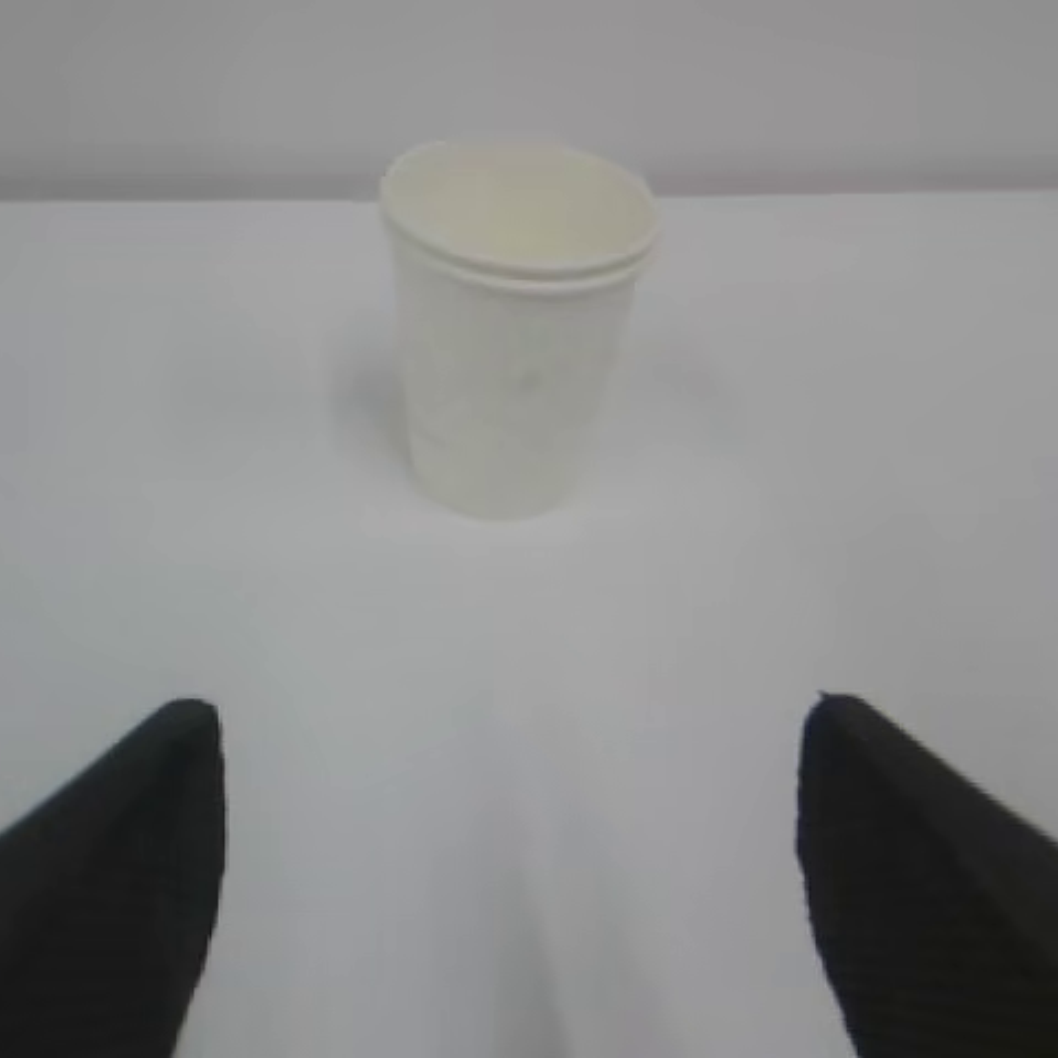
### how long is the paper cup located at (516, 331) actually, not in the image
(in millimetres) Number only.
107

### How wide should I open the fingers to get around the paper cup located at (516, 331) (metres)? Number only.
0.063

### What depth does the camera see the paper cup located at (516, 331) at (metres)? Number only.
0.271

